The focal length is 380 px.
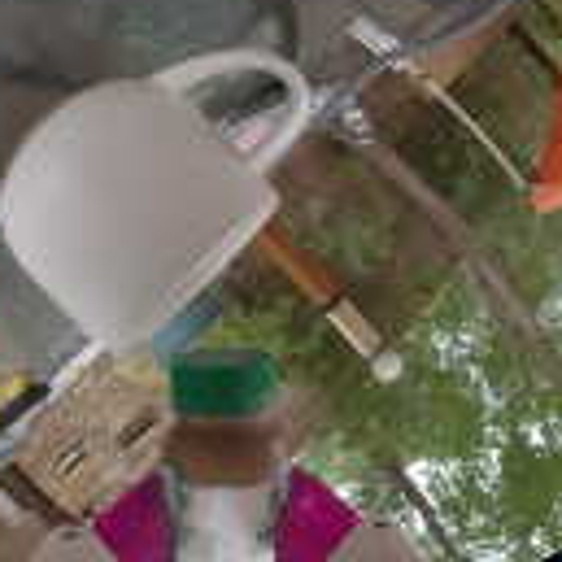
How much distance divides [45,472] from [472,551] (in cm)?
473.1

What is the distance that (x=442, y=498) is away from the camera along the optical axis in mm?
3179

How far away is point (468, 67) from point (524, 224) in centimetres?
195.9

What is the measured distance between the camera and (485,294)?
129.77 inches

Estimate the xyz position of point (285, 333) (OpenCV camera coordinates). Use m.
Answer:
(0.038, 0.393, 2.889)

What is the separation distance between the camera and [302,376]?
2910 millimetres

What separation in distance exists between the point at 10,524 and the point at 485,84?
7.444 metres

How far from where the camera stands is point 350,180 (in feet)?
11.324

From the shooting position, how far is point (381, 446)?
3.039 metres

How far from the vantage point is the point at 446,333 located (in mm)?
3275

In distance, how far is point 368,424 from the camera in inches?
118.61

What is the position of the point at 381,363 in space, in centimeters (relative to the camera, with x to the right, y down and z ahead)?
(74.1, 58.1, 266.8)

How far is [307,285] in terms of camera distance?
2636 millimetres

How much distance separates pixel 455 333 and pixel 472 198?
130.7 centimetres
